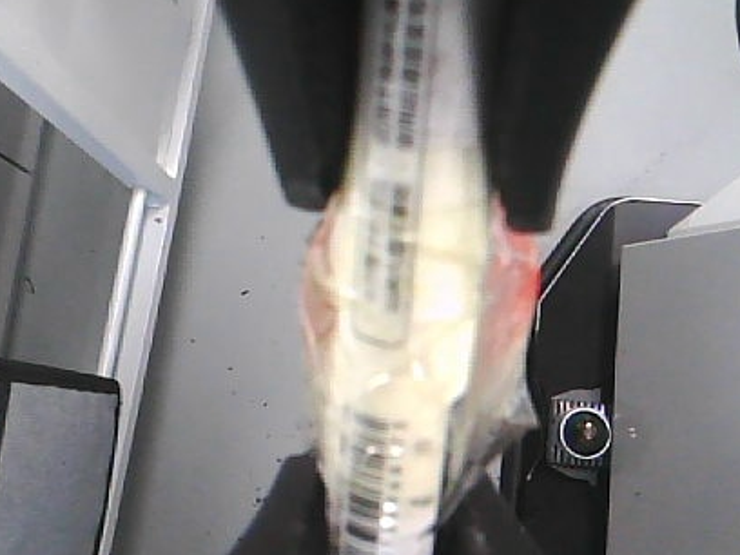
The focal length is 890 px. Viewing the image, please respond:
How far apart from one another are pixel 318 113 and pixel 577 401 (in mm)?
820

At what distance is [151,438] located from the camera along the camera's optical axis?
1041 mm

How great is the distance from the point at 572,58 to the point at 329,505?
0.187 ft

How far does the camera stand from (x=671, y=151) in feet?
3.52

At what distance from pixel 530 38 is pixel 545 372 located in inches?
34.15

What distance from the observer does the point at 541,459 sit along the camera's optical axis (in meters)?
0.90

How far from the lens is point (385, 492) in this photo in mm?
97

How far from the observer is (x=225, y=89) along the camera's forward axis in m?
1.12

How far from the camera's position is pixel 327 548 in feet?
0.33

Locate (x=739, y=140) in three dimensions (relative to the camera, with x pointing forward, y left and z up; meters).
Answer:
(1.071, -0.443, 0.164)

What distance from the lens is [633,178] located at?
1.07 m

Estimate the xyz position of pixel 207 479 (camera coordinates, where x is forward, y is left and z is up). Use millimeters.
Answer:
(1032, 186, -232)

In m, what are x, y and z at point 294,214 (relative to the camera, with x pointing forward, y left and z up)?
(1.087, 0.091, 0.076)

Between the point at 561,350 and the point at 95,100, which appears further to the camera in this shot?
the point at 561,350

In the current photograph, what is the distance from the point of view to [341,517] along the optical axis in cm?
10.1

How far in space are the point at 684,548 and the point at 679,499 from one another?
0.04 meters

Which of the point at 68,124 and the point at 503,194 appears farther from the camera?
the point at 68,124

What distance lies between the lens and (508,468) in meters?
0.98

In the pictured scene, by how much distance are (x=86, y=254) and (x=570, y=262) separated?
22.39 inches

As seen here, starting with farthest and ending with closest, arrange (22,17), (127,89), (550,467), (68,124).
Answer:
(550,467)
(127,89)
(68,124)
(22,17)

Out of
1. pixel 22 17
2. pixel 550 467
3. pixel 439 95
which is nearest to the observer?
pixel 439 95

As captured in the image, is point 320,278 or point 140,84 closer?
point 320,278

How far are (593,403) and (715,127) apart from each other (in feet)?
1.39
